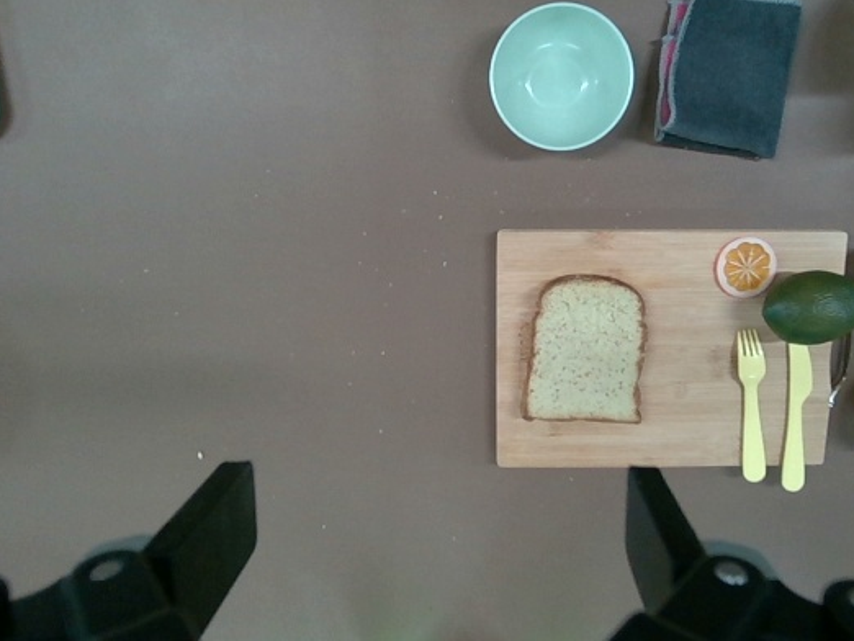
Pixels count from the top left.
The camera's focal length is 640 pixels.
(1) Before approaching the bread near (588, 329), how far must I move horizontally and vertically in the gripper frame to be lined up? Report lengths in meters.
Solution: To center the bread near (588, 329) on the tool axis, the gripper moves 0.107 m right and 0.061 m down.
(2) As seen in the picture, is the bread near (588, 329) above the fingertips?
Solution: Yes.
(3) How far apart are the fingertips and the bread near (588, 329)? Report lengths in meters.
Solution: Distance from the claw tips to the bread near (588, 329) is estimated at 0.433 m.
